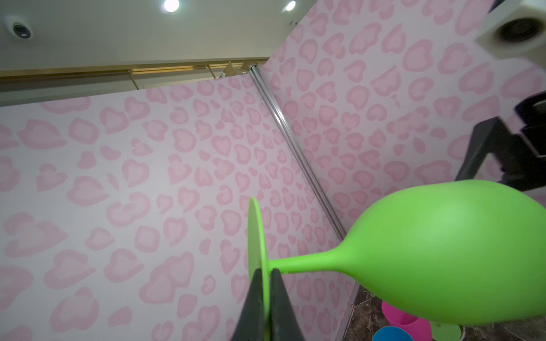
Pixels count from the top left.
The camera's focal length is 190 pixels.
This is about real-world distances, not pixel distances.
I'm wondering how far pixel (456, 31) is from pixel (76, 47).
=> 249.1 centimeters.
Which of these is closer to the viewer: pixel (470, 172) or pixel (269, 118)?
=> Pixel (470, 172).
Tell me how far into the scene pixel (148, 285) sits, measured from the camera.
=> 40.6 centimeters.
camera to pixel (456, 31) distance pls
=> 45.7 centimeters.
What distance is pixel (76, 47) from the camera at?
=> 164.2 centimeters.
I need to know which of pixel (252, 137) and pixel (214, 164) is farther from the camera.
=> Pixel (252, 137).
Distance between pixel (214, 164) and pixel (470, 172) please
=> 54.4 centimeters.
